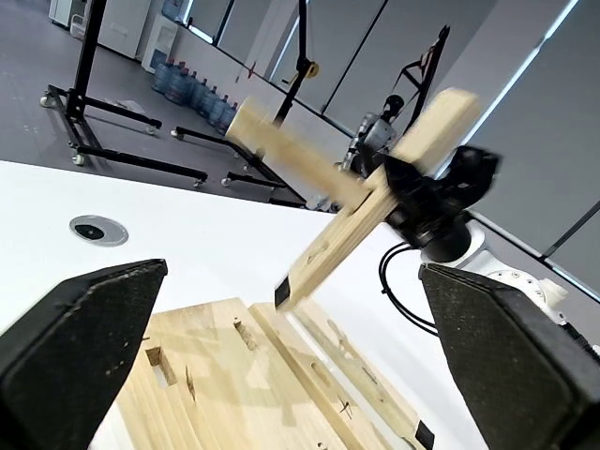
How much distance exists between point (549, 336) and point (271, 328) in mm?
288

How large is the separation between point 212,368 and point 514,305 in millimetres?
237

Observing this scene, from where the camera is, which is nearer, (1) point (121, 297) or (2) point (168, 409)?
(1) point (121, 297)

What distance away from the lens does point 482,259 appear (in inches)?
12.02

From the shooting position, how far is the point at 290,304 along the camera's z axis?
0.271m

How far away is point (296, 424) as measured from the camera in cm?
24.4

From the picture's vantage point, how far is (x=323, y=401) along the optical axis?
0.921ft

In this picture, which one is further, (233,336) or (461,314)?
(233,336)

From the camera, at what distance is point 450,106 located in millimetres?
217

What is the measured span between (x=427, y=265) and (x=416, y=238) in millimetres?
176

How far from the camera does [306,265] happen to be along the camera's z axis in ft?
0.889

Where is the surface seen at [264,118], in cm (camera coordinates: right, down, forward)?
(-2.5, -9.1, 20.5)

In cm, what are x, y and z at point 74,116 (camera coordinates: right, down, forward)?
(-147.6, -84.6, 186.2)

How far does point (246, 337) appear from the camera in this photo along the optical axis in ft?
0.966

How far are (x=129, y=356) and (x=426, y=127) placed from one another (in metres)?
0.244

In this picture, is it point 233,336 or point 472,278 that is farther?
point 233,336

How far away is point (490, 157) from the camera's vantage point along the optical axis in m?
0.241

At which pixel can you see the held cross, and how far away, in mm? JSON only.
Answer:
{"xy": [375, 202], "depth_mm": 234}
